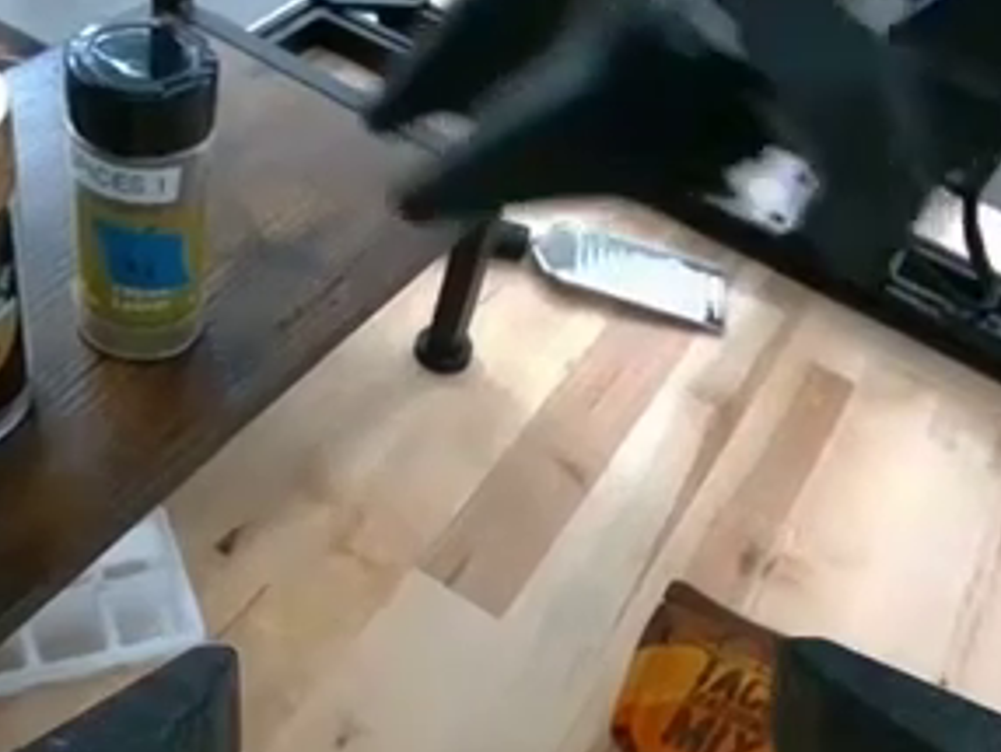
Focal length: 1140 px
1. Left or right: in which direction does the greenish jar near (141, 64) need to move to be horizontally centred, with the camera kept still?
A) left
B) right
B)
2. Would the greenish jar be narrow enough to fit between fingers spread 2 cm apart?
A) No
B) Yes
A)
